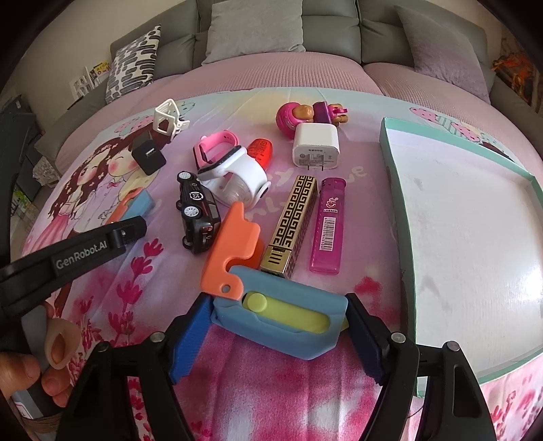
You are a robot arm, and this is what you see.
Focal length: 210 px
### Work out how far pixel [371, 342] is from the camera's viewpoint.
Close to 7.1 centimeters.

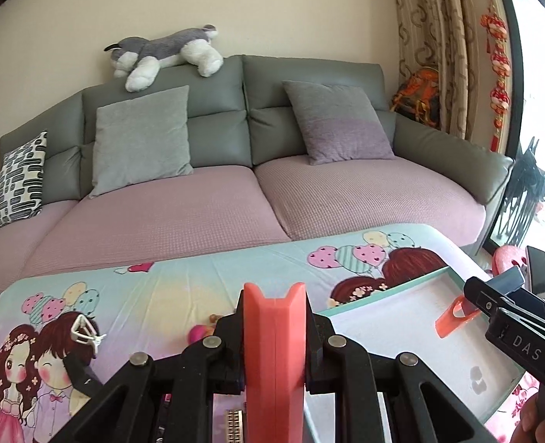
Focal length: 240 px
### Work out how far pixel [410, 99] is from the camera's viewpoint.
Close to 110.2 centimeters.

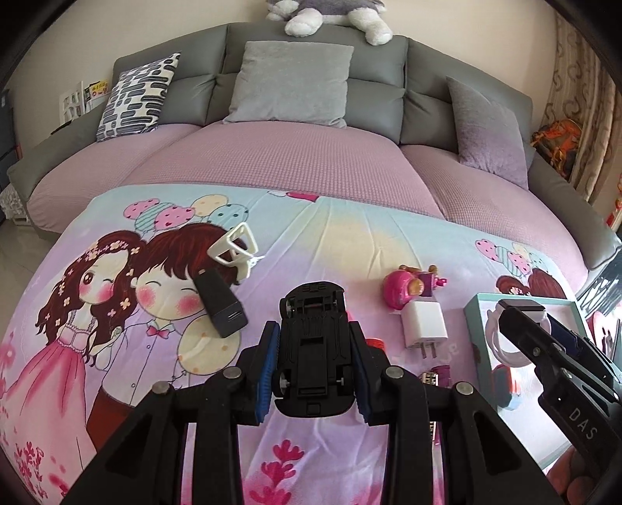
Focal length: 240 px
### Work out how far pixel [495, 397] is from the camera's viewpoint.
Close to 14.7 centimeters.

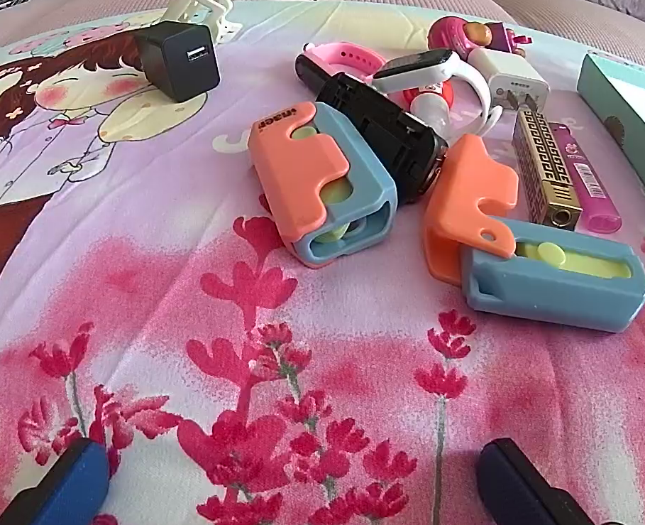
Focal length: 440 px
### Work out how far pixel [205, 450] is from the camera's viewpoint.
Close to 10.0 centimeters.

